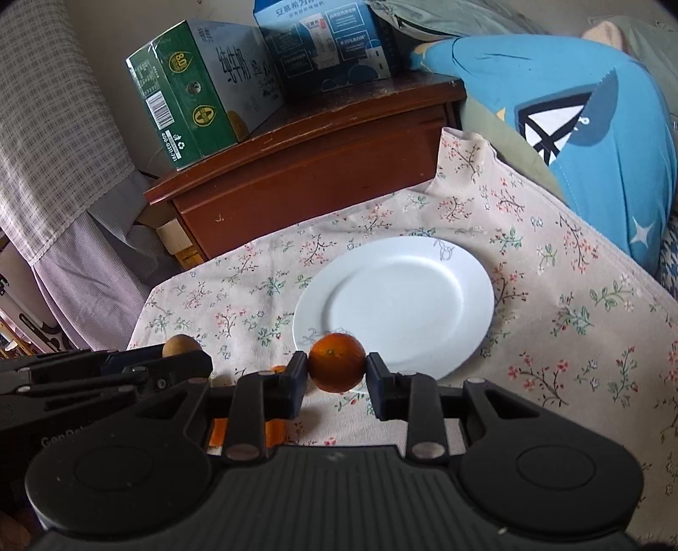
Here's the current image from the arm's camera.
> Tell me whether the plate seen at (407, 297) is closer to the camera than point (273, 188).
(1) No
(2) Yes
(2)
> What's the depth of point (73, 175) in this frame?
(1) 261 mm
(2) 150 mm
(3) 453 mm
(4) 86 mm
(3)
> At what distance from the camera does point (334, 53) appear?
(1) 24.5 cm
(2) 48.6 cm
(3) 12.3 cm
(2)
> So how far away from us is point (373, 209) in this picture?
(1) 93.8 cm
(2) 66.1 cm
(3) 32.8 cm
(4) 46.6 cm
(4)
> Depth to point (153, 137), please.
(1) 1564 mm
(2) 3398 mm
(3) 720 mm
(3)
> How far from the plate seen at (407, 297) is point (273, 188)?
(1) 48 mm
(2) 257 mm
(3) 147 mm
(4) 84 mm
(2)
